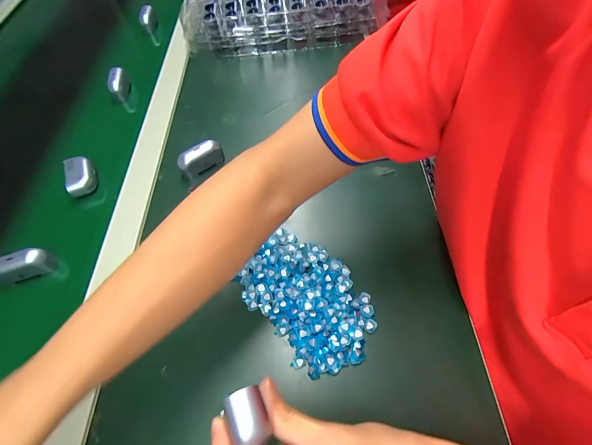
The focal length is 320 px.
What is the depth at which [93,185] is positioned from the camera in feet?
1.390

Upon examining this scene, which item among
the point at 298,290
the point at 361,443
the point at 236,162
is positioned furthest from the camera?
the point at 298,290

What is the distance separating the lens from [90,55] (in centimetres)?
106.5

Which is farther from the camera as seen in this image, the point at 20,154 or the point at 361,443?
the point at 20,154

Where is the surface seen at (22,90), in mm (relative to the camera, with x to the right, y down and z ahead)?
(-791, -381, 931)

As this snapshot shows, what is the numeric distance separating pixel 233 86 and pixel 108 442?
0.514 metres

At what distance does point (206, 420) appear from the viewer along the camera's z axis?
1.022 feet

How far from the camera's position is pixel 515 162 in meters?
0.186

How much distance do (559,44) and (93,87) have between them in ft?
4.155

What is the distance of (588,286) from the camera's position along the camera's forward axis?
0.171 metres

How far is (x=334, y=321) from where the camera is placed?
302 millimetres

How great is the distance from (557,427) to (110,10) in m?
1.512

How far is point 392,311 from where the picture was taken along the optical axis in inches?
14.91

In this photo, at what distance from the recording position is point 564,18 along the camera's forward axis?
14.7 cm

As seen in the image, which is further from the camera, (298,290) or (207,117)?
(207,117)

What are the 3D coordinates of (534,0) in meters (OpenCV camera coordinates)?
(0.111, -0.103, 0.149)

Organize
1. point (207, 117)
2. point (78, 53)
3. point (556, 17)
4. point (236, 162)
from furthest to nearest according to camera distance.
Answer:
1. point (78, 53)
2. point (207, 117)
3. point (236, 162)
4. point (556, 17)

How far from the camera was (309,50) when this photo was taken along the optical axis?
1.858 ft

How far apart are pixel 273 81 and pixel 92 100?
857 millimetres

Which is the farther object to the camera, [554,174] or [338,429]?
[338,429]

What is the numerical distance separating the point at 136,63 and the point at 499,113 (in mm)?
1455

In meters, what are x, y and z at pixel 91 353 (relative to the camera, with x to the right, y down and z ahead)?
(-0.113, 0.072, 0.178)

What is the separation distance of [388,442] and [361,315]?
0.129m
